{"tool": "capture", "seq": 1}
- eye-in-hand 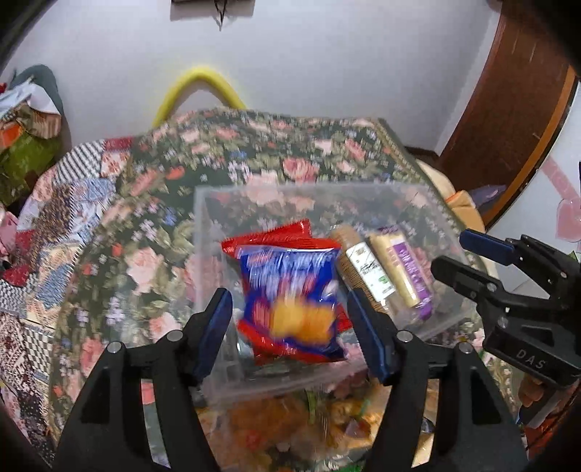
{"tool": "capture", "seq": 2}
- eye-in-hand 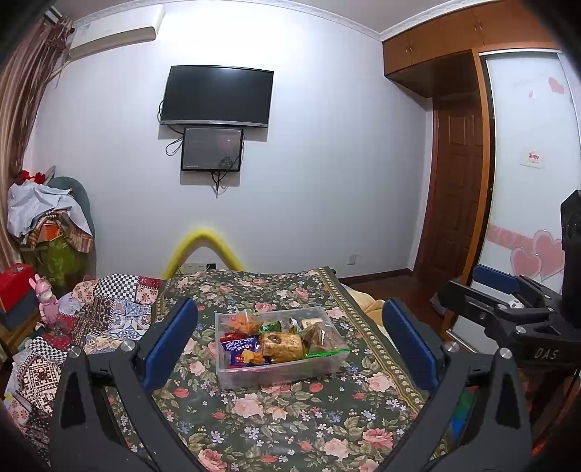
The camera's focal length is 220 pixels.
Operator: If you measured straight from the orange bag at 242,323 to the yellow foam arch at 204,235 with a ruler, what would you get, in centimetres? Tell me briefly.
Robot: Best guess: 116.4cm.
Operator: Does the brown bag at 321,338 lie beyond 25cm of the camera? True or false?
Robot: true
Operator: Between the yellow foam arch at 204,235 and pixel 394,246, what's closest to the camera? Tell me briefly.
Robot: Closer: the yellow foam arch at 204,235
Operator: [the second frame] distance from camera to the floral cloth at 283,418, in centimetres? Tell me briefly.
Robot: 28.5cm, roughly.
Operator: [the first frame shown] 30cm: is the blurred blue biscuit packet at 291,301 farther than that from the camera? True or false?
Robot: false
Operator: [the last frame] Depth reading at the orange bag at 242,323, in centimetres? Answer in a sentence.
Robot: I'd estimate 42.6cm.
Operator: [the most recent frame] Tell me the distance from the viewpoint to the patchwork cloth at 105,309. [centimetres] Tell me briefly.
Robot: Roughly 66.4cm from the viewpoint.
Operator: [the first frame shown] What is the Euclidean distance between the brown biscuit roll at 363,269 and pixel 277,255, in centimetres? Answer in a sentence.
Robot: I'd say 9.0cm.
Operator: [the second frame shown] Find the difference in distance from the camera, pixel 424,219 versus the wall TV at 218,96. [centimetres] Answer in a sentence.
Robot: It's 89.4cm deeper.
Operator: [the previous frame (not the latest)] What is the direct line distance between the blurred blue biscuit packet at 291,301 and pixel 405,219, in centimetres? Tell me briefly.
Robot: Just about 24.7cm.
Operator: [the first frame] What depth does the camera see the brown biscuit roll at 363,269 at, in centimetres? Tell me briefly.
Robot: Around 20.0cm.
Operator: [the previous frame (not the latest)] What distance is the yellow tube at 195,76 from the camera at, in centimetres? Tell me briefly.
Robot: About 86.2cm.
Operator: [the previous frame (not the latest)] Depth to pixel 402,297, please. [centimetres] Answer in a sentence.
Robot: Pixel 402,297 sits about 20.6cm away.
